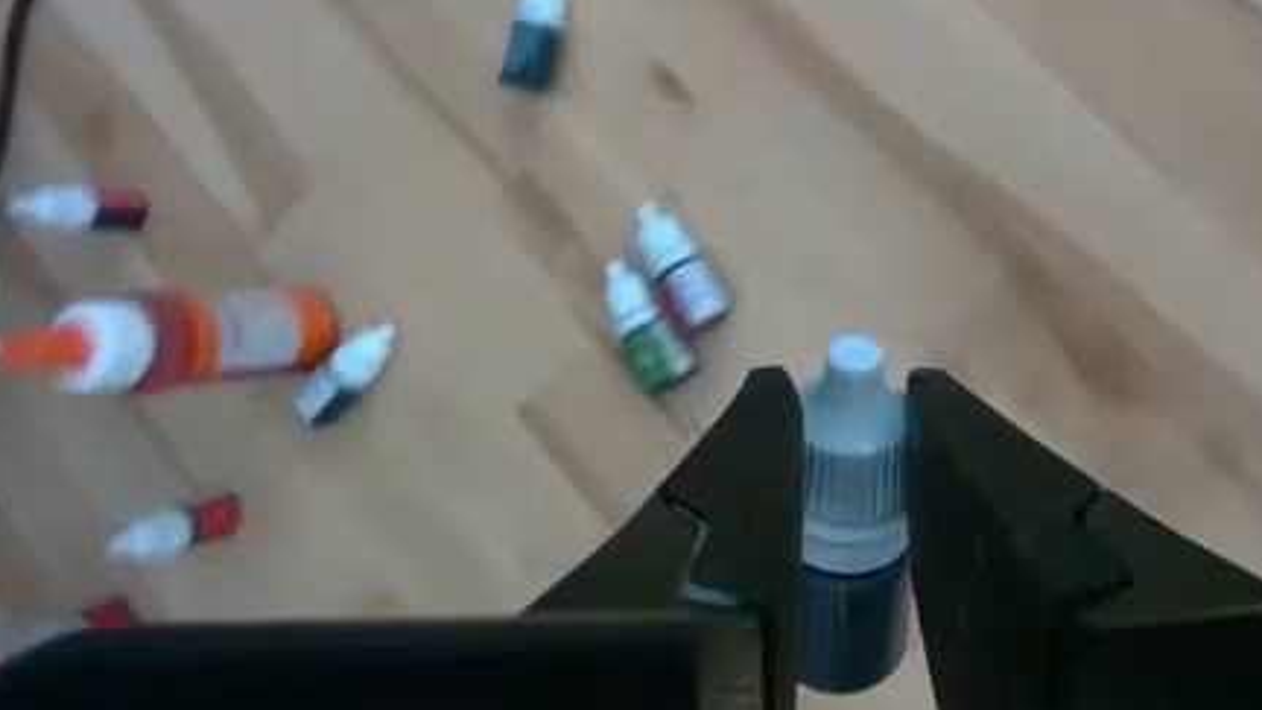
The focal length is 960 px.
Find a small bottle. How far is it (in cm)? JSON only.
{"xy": [687, 290], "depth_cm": 32.4}
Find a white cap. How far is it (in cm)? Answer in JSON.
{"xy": [629, 299], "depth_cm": 33.2}
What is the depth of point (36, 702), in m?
0.035
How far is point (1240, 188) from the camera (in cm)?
29.1
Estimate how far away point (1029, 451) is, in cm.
8.5
